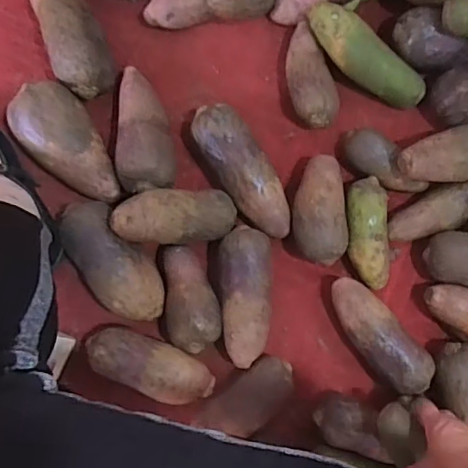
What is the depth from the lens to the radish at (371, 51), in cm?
66.0
